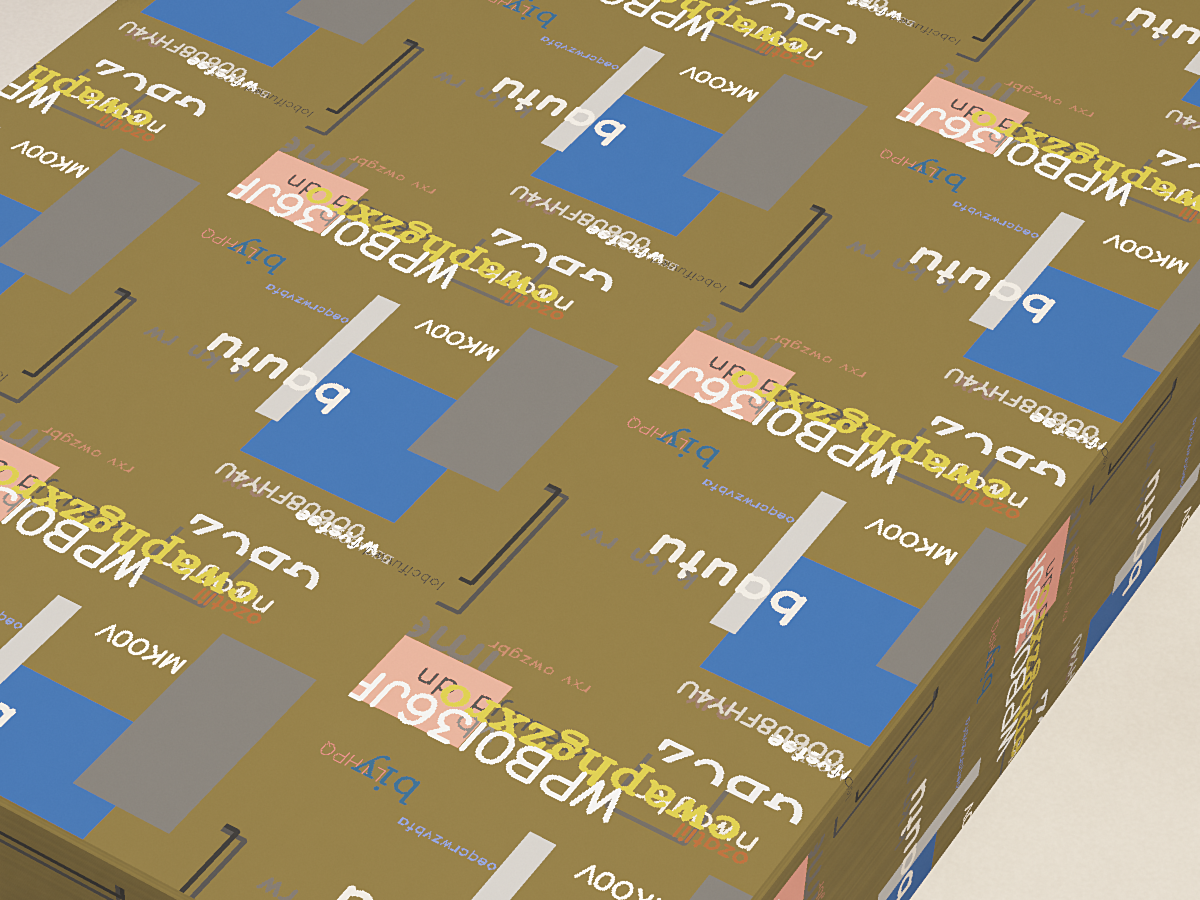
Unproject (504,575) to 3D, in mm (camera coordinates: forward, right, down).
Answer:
(479, -13, 17)

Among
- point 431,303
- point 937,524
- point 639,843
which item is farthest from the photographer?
point 431,303

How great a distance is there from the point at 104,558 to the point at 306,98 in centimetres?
10.8

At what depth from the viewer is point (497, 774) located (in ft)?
1.483

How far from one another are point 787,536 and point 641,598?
0.080 ft

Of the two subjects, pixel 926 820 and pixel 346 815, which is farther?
pixel 926 820

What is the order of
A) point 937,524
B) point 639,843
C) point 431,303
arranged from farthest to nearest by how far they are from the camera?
point 431,303 → point 937,524 → point 639,843

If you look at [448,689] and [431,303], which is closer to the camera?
[448,689]

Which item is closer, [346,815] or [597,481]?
[346,815]

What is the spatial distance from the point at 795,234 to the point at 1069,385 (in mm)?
51

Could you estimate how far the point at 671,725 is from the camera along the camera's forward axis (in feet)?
1.508

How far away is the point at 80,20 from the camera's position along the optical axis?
65.6 centimetres

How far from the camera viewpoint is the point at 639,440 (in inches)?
19.69

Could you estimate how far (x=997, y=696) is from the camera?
0.502m

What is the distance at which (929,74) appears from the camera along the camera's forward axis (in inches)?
22.33

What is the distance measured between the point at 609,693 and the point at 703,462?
48mm

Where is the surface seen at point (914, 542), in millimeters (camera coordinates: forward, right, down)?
(487, 44, 13)

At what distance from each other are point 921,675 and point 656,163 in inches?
4.53

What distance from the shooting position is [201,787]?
1.472ft

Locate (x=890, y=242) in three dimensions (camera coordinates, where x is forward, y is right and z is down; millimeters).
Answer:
(535, 45, -32)

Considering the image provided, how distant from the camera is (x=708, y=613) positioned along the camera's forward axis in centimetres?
47.5

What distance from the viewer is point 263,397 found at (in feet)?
1.654

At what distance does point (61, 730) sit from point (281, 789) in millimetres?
31
